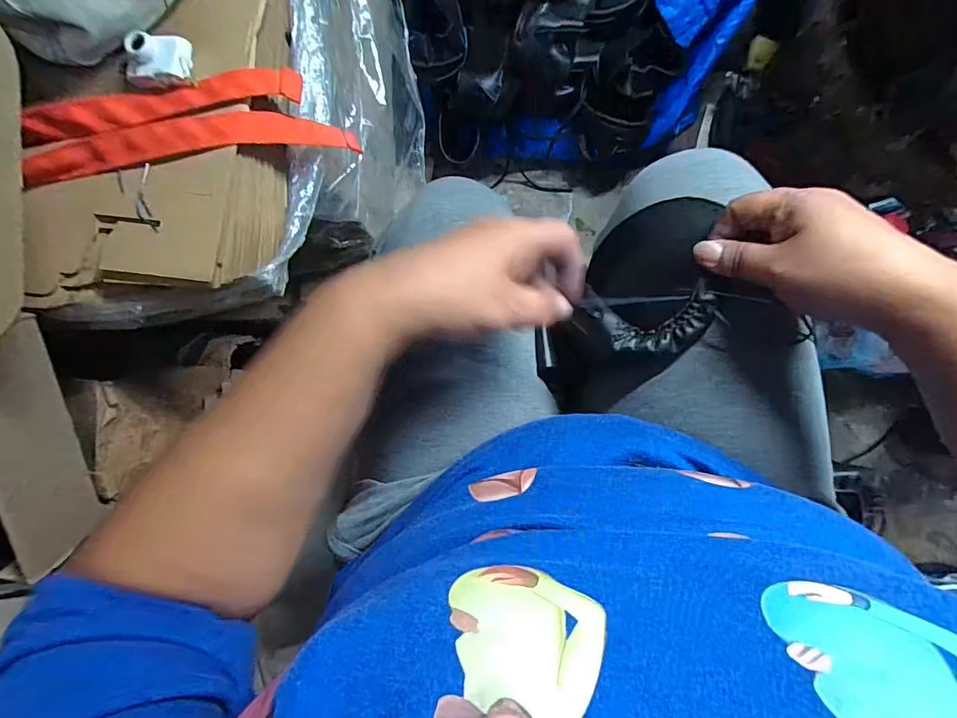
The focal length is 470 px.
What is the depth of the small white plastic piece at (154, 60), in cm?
32.7
